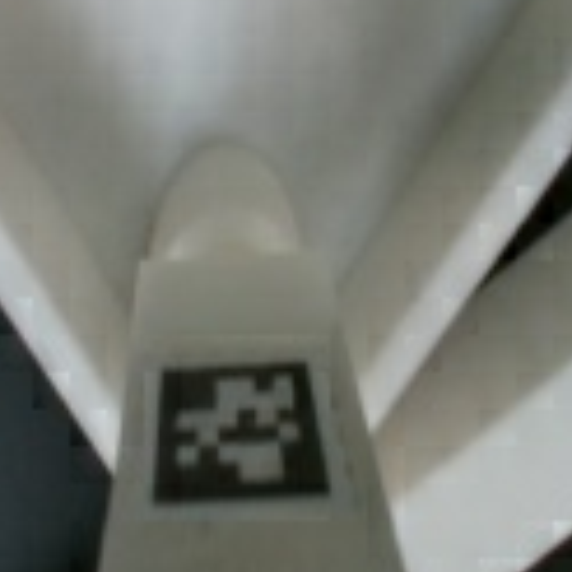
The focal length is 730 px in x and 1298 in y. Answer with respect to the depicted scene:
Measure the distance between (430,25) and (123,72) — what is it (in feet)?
0.20

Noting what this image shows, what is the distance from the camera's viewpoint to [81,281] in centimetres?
14.3

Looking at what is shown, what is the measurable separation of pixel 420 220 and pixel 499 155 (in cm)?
1.7

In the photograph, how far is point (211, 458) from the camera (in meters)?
0.08

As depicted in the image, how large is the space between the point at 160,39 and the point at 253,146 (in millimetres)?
23

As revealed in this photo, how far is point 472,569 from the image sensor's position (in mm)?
149

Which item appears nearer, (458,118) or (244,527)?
(244,527)

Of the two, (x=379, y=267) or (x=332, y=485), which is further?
(x=379, y=267)

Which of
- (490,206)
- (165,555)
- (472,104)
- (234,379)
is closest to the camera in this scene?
(165,555)

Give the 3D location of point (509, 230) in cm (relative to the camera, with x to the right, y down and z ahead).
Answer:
(4.0, -0.6, 13.5)

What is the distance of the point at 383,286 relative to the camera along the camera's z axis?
14.8 cm

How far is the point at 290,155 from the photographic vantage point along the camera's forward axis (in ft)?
0.51

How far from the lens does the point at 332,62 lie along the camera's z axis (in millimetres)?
152

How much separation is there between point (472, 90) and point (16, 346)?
0.10 m

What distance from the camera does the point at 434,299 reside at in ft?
0.45

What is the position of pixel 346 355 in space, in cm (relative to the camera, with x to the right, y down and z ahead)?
(0.8, 0.5, 10.0)

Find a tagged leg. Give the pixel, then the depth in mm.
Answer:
(258, 430), 87 mm

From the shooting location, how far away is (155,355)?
3.85 inches
